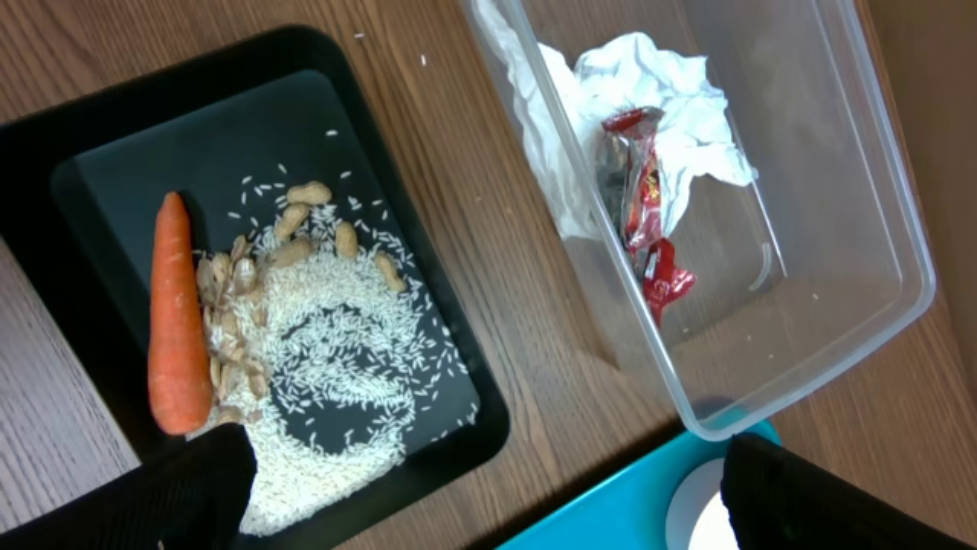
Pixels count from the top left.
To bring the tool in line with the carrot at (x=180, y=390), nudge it left.
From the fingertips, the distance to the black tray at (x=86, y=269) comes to twenty-nine centimetres.
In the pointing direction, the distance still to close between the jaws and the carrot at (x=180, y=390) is fourteen centimetres.
